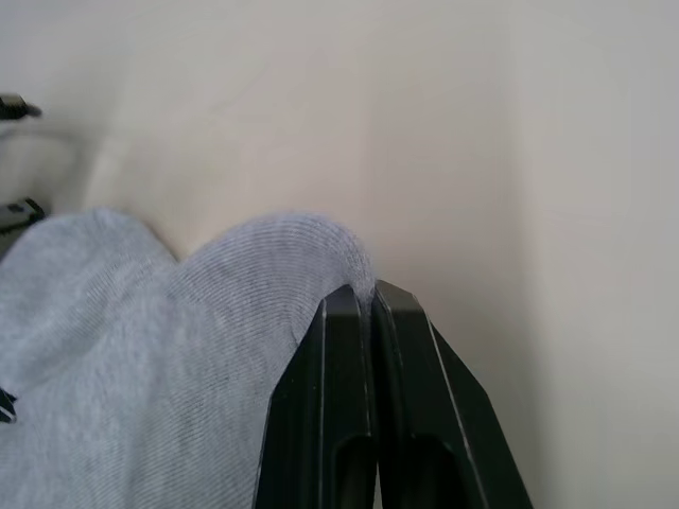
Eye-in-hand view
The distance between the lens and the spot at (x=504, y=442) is 2 inches.
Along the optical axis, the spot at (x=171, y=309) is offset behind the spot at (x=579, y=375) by 1 inch.
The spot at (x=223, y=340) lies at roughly 4 inches from the camera.
